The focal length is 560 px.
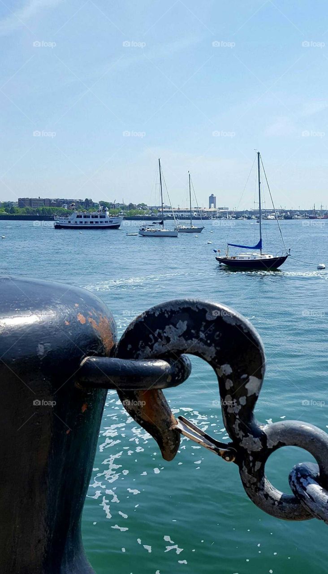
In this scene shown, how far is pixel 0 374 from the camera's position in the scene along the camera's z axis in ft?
6.50

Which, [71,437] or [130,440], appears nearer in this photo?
[71,437]

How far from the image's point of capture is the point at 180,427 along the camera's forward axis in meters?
2.24

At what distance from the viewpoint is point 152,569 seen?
23.5ft

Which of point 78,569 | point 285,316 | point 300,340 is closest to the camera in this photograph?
point 78,569

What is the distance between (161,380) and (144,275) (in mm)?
43212

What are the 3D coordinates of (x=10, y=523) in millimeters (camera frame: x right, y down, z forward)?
(-579, 887, 2098)

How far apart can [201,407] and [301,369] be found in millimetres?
5063

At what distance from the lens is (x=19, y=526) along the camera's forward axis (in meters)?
2.11

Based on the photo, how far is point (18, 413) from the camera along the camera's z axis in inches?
80.1

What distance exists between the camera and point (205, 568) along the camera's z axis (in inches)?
282

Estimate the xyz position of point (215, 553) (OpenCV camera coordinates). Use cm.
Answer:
(70, 363, 762)

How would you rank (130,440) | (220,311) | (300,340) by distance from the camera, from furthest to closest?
1. (300,340)
2. (130,440)
3. (220,311)

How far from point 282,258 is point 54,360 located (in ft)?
157

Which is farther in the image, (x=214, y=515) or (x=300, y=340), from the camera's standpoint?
(x=300, y=340)

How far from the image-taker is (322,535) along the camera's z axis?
7984mm

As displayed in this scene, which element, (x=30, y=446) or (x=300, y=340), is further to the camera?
(x=300, y=340)

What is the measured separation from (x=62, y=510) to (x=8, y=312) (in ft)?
2.73

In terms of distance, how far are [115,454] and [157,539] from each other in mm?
2908

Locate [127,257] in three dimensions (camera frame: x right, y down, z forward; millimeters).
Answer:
(-4313, -3476, 65062)

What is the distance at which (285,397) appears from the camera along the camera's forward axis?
1409 cm

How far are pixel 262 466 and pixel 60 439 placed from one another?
770 mm

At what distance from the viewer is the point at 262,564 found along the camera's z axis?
7.30m
